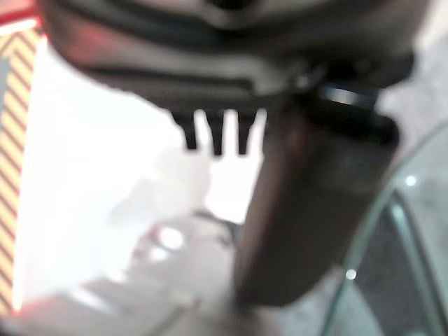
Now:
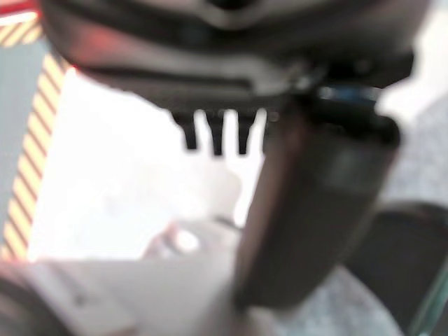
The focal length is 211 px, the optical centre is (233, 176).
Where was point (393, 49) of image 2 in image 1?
on the gripper
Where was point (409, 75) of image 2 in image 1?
on the gripper
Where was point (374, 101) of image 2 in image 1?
on the gripper
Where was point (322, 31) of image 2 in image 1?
on the gripper
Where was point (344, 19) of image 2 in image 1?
on the gripper
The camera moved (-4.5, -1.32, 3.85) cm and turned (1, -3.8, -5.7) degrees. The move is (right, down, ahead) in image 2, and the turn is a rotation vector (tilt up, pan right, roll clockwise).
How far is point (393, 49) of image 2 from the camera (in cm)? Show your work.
In image 1: it moves with the camera, so can't triangulate
Estimated depth ≈ 4.0 cm
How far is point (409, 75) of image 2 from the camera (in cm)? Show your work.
In image 1: it moves with the camera, so can't triangulate
Estimated depth ≈ 4.8 cm
